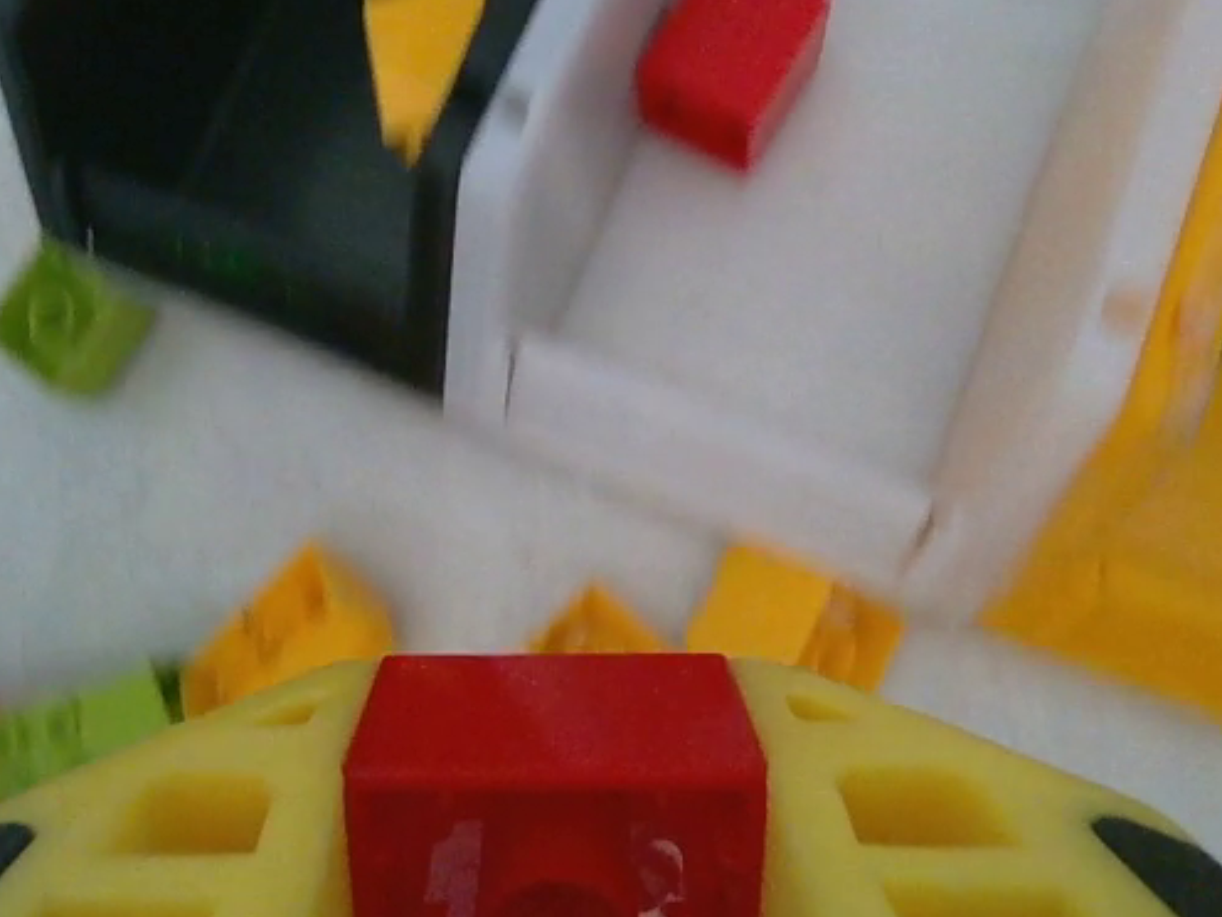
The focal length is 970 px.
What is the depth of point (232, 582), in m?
0.257
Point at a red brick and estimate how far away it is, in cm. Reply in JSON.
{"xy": [735, 55], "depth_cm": 22.6}
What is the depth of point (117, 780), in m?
0.068
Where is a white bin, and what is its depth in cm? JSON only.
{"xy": [944, 129], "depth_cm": 24.6}
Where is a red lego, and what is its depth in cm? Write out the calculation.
Pixel: (555, 758)
Edge pixels: (343, 797), (764, 797)
Apparent size = 764 - 343 = 421 px
True size ~ 2.8 cm
Depth = focal length * true size / apparent size = 970 * 2.8 / 421 = 6.5 cm
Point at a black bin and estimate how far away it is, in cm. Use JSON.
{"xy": [257, 33], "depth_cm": 28.8}
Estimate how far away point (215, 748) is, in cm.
7.4
